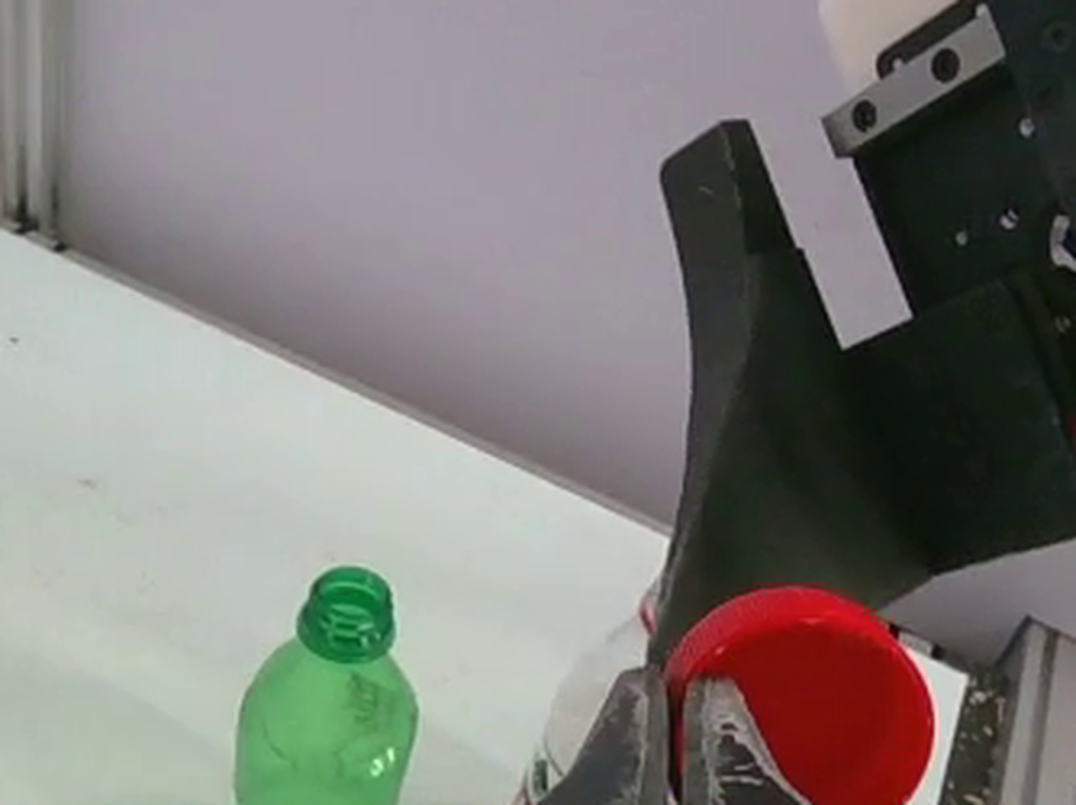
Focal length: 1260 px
<question>Camera-to-green cap at <349, 610> range?</question>
<answer>Approximately 415 mm.</answer>
<question>is the green cap at <349, 610> thinner than 60 mm across
True or false?</question>
<answer>True.</answer>
<question>Estimate the distance between the camera and the green bottle.</question>
<answer>Approximately 422 mm.</answer>
<question>What's the distance from my viewpoint to the red cap at <835, 697>?</question>
<answer>Approximately 148 mm.</answer>
